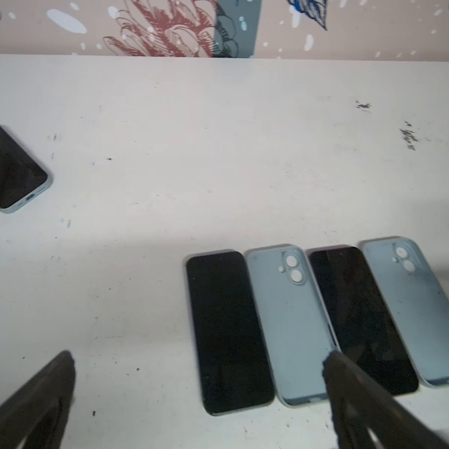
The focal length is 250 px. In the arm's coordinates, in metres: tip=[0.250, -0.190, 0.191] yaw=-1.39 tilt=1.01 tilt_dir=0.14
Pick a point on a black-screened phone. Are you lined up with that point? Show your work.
Black-screened phone: pixel (366, 332)
Going straight down, the gripper lands at: (181, 375)
Error right in the picture ≈ 0.198 m
Error up in the picture ≈ 0.036 m
Picture right, in the arm's axes = (cos(yaw), sin(yaw)) = (cos(-1.39), sin(-1.39)) = (0.180, -0.984)
Picture up, in the arm's axes = (-sin(yaw), cos(yaw)) = (0.984, 0.180)
Move = error right × picture right + error up × picture up = 0.198 × (0.180, -0.984) + 0.036 × (0.984, 0.180) = (0.071, -0.188) m
Goal = tip + move = (0.250, -0.190) + (0.071, -0.188) = (0.321, -0.378) m
Distance to move = √(0.071² + (-0.188)²) = 0.201 m
Lined up (within 0.02 m)? 0.201 ≥ 0.02, so no
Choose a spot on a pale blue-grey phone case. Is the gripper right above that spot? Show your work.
Pale blue-grey phone case: pixel (441, 348)
Going straight down, the gripper lands at: (181, 375)
Error right in the picture ≈ 0.279 m
Error up in the picture ≈ 0.021 m
Picture right, in the arm's axes = (cos(yaw), sin(yaw)) = (cos(-1.39), sin(-1.39)) = (0.180, -0.984)
Picture up, in the arm's axes = (-sin(yaw), cos(yaw)) = (0.984, 0.180)
Move = error right × picture right + error up × picture up = 0.279 × (0.180, -0.984) + 0.021 × (0.984, 0.180) = (0.071, -0.271) m
Goal = tip + move = (0.250, -0.190) + (0.071, -0.271) = (0.321, -0.461) m
Distance to move = √(0.071² + (-0.271)²) = 0.280 m
Lined up (within 0.02 m)? 0.280 ≥ 0.02, so no
